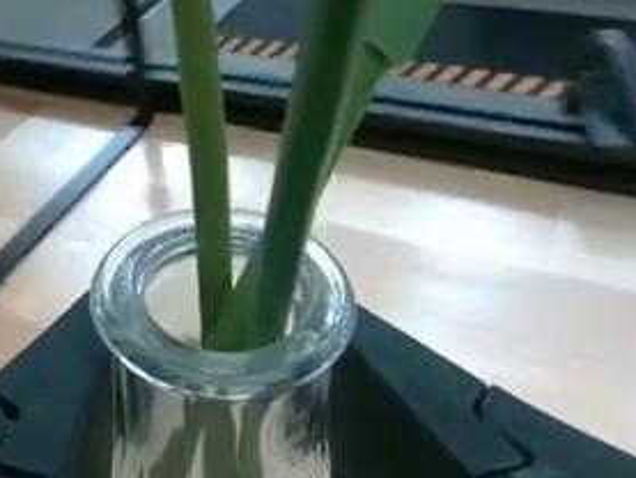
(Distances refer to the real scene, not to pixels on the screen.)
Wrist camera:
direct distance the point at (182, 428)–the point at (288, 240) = 3 cm.
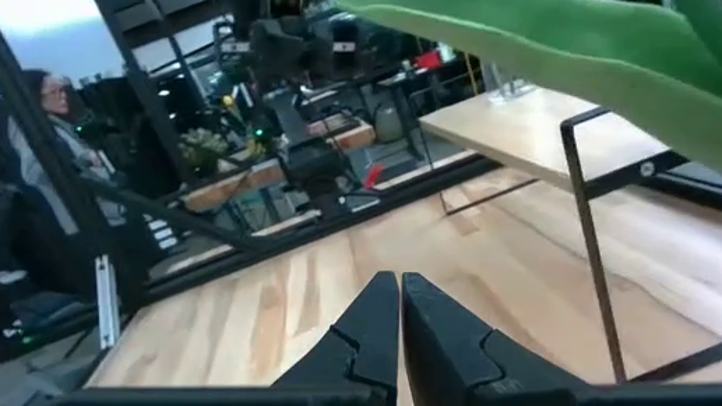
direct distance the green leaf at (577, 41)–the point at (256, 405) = 7 cm.
